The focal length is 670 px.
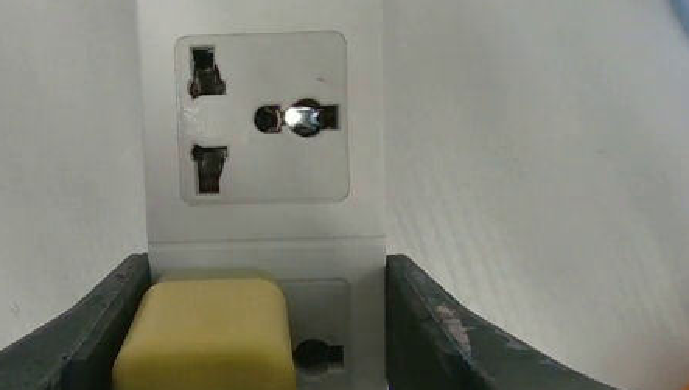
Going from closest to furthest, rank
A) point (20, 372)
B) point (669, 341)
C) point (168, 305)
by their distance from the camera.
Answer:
point (20, 372), point (168, 305), point (669, 341)

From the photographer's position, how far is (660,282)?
256 mm

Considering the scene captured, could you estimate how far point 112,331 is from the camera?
9.9 centimetres

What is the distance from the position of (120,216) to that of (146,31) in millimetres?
117

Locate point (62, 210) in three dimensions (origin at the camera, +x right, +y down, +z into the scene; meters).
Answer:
(-0.099, 0.005, 0.228)

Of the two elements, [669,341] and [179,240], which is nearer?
[179,240]

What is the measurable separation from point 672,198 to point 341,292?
172mm

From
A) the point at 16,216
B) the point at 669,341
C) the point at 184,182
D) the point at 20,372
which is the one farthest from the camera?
the point at 669,341

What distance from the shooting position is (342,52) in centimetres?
13.2

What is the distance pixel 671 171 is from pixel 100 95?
0.210 metres

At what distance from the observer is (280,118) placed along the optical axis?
0.132m

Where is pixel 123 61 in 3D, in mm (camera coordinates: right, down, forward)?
(-80, -48, 234)

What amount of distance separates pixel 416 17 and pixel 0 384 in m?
0.206

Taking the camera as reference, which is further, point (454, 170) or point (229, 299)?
point (454, 170)

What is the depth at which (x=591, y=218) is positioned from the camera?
0.254 metres

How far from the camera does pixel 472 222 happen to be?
247 mm

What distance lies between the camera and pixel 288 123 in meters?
0.133

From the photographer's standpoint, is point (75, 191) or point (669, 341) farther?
point (669, 341)

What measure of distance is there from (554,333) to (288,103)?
159 mm

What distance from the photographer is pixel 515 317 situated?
0.811 feet

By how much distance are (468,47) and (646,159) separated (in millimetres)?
77

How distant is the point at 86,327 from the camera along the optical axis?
0.098 metres

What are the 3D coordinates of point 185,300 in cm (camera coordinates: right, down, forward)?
(-2.7, 1.8, 11.0)
